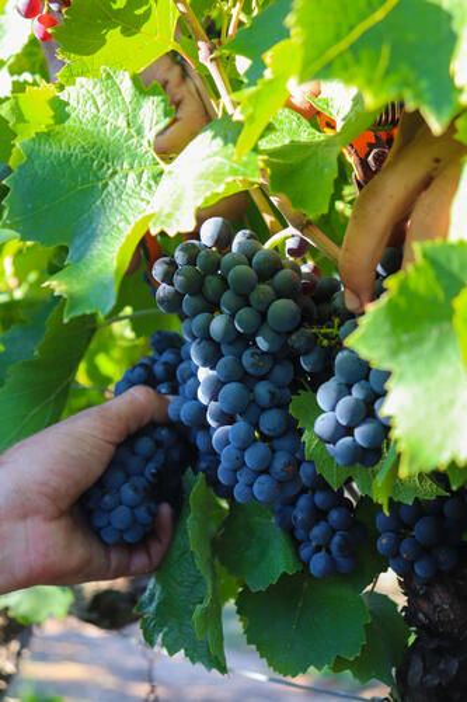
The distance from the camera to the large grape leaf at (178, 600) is 64.0 cm.
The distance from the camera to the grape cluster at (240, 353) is 52.0 cm.
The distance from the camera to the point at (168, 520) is 65.7 cm.
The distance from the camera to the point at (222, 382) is 53.0 cm.
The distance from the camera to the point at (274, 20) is 46.4 cm.
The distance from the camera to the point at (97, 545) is 65.5 cm.
